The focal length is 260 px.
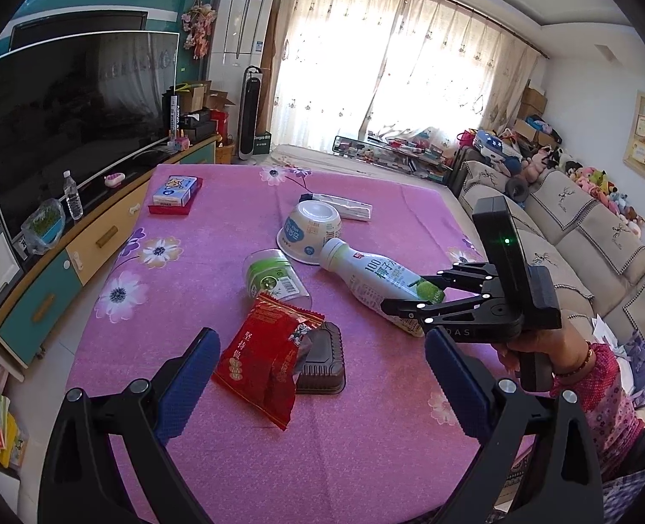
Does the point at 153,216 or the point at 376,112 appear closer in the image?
the point at 153,216

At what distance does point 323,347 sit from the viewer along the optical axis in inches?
8.42

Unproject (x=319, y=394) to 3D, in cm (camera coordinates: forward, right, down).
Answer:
(20.4, -0.2, 11.3)

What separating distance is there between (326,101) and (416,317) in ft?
9.254

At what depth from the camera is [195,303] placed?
251mm

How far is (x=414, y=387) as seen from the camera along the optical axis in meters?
0.226

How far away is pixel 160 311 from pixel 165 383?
0.201 metres

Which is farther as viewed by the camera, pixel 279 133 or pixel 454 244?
pixel 279 133

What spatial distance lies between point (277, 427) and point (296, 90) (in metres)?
2.947

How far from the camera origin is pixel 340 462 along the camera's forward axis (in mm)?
162

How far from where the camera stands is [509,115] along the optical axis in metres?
2.067

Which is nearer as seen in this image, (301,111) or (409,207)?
(409,207)

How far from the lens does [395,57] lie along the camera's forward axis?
6.630 feet

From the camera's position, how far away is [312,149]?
2.611 m

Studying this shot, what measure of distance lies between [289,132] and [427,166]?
60.22 inches

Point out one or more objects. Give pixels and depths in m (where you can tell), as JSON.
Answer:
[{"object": "white tube", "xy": [347, 206], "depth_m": 0.426}, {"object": "TV cabinet", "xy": [67, 252]}, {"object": "green label", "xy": [275, 278], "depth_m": 0.236}, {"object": "bottle", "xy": [364, 274], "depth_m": 0.270}, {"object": "brown plastic tray", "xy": [322, 359], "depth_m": 0.204}, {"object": "upturned white cup", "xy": [311, 231], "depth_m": 0.315}]

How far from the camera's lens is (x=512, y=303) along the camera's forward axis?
0.552 ft

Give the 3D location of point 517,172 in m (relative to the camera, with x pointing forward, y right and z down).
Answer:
(1.859, 1.844, -0.836)
